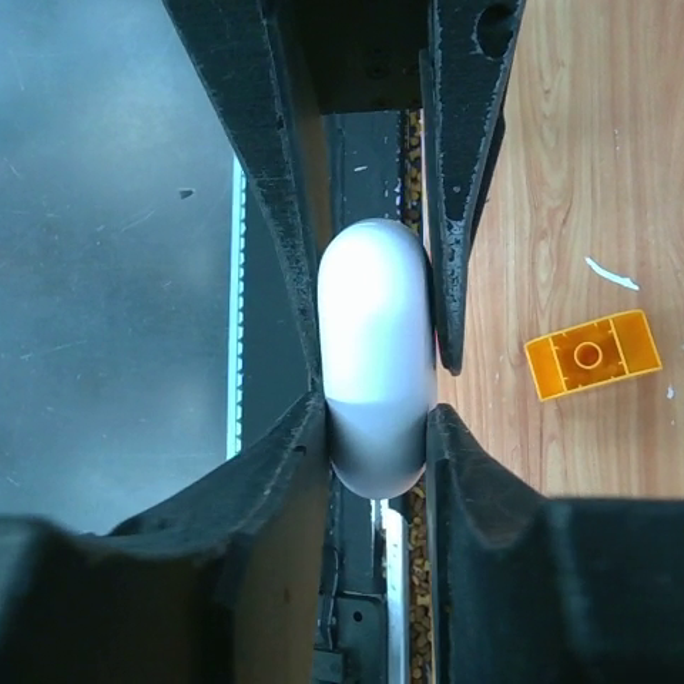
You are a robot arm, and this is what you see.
Because of the orange block at x=599, y=352, which side of the frame is the safe lane, left or right?
left

If I flick the orange block at x=599, y=352 sideways toward whichever left-or-right border of the image is closest, does it go left or right?
right

